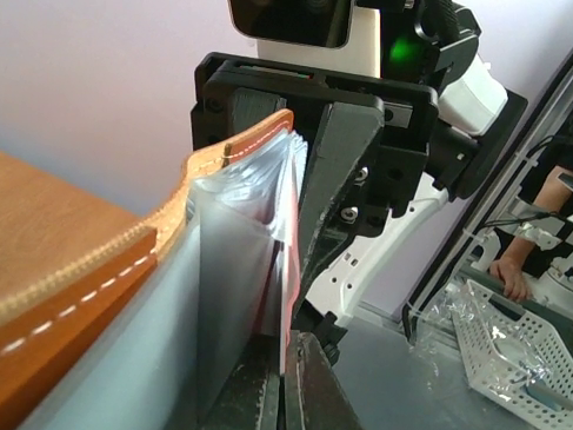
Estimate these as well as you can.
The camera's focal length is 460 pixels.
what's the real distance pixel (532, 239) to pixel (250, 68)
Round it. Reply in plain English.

The Euclidean distance from pixel (532, 239) to pixel (250, 68) measures 134 cm.

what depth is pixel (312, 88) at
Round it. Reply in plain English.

Seen from the camera, pixel (312, 88) lies at a depth of 17 cm.

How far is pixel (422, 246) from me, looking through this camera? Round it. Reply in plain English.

Pixel (422, 246) has a depth from the camera of 84 cm.

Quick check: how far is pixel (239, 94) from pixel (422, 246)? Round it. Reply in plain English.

Pixel (239, 94) and pixel (422, 246) are 73 cm apart.

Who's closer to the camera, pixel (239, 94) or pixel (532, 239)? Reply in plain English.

Comparing pixel (239, 94) with pixel (532, 239), the nearer to the camera is pixel (239, 94).

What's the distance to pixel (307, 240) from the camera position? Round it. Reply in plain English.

The distance from the camera to pixel (307, 240) comes out to 15 cm.

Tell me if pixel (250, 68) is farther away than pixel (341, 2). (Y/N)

Y

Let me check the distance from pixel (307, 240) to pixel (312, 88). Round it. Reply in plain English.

Measured point to point, pixel (307, 240) and pixel (312, 88) are 6 cm apart.

